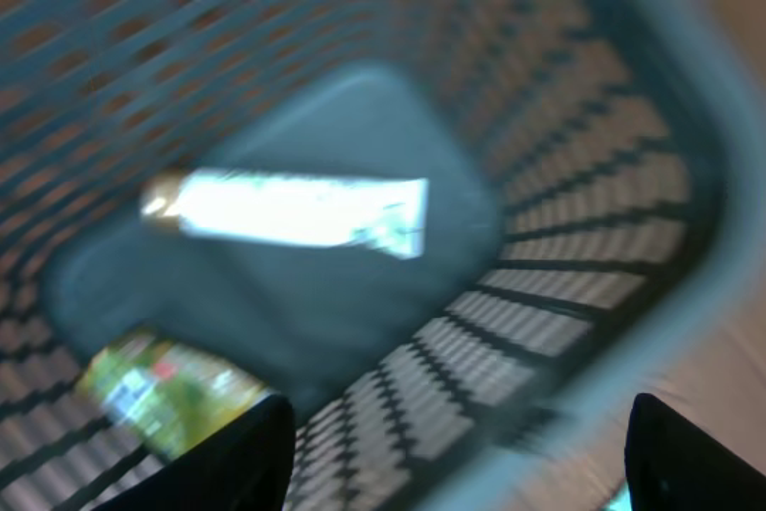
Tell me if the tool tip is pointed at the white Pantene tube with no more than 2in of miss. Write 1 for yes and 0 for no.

0

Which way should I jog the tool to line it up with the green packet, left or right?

left

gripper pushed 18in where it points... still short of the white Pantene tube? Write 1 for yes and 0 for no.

0

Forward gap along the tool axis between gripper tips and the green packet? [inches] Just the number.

7.3

